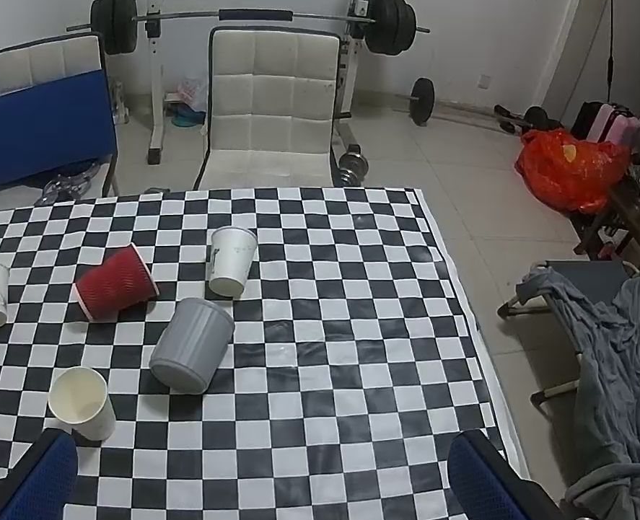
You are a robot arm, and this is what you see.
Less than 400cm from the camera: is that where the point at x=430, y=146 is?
yes

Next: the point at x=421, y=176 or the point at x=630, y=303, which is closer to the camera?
the point at x=630, y=303

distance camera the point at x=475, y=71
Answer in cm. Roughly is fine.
268cm

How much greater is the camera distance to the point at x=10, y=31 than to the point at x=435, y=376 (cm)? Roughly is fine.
57cm

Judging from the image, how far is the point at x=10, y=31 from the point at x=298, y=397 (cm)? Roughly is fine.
165cm

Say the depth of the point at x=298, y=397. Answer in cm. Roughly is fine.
57cm

